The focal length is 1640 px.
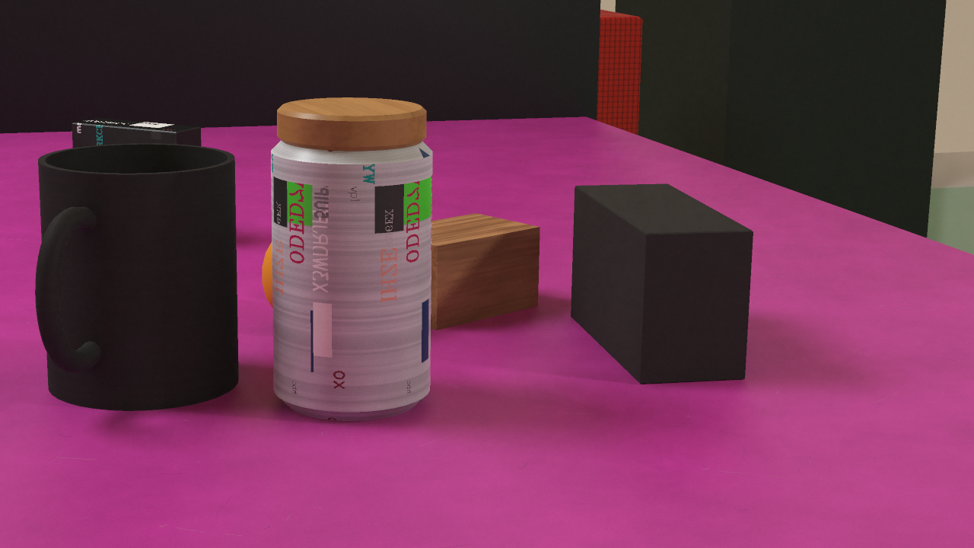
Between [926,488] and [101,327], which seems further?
[101,327]

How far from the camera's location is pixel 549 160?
143.3cm

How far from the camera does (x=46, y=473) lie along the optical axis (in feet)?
2.145

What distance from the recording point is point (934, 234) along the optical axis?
3.284 metres

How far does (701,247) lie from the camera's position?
2.546 ft

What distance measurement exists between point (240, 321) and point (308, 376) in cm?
17.8

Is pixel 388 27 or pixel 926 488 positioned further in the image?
pixel 388 27

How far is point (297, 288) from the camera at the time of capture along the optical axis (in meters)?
0.712

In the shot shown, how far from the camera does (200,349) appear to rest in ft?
2.430

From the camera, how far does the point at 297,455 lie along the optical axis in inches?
26.75

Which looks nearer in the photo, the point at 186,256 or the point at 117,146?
the point at 186,256

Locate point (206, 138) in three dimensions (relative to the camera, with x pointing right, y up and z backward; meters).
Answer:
(-0.260, 0.125, -1.517)

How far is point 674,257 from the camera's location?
774 millimetres

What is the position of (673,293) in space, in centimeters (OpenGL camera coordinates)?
(8.9, -0.9, -77.8)

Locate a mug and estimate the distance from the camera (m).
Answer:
(138, 275), 0.719 m

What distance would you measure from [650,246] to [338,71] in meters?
0.895

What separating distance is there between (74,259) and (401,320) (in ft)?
0.482

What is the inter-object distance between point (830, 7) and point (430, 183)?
2469 millimetres
